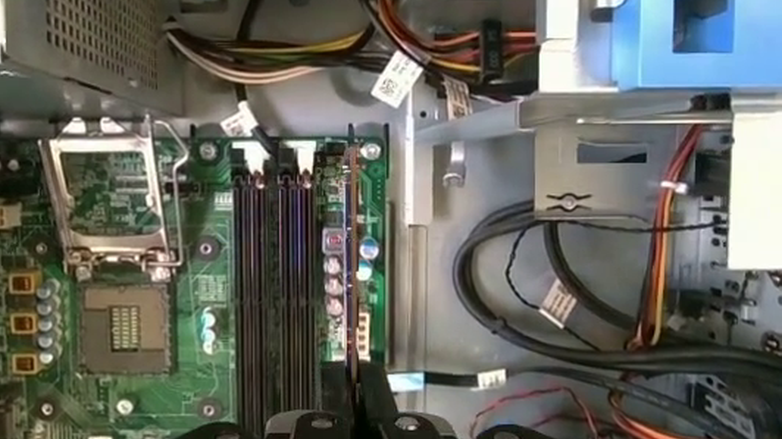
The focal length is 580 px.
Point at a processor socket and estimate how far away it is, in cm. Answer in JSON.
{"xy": [122, 319], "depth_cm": 26.1}
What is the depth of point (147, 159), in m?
0.24
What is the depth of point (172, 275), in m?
0.26
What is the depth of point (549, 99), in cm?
11.8
